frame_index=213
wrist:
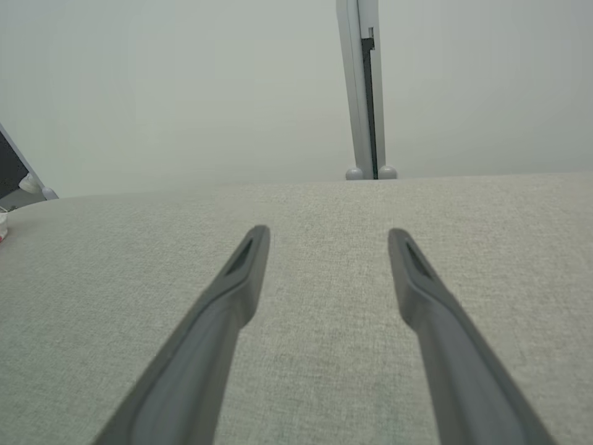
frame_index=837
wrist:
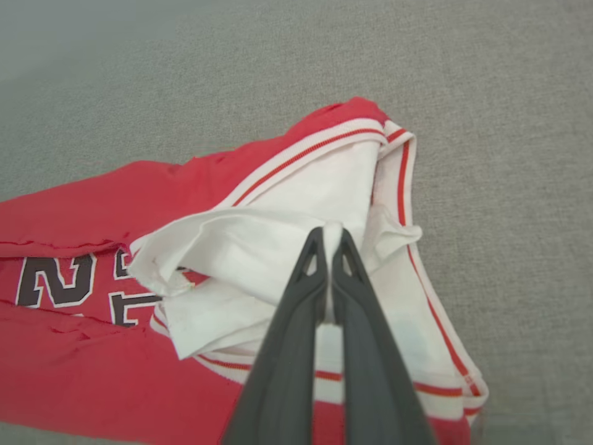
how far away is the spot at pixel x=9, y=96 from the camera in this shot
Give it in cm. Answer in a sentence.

From the viewpoint of this photo, the spot at pixel x=9, y=96 is 40.2 cm away.

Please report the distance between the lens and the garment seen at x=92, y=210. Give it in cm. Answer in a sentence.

From the viewpoint of this photo, the garment seen at x=92, y=210 is 22.0 cm away.

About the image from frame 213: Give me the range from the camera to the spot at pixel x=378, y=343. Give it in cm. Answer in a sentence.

Measured from the camera, the spot at pixel x=378, y=343 is 17.3 cm away.

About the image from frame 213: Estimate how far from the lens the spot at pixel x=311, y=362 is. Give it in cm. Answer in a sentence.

The image puts the spot at pixel x=311, y=362 at a depth of 17.4 cm.

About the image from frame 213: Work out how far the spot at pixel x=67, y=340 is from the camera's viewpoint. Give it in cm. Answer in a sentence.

The spot at pixel x=67, y=340 appears at a camera distance of 23.7 cm.

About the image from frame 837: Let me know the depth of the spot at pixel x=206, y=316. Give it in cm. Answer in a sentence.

The spot at pixel x=206, y=316 lies at roughly 14.7 cm from the camera.

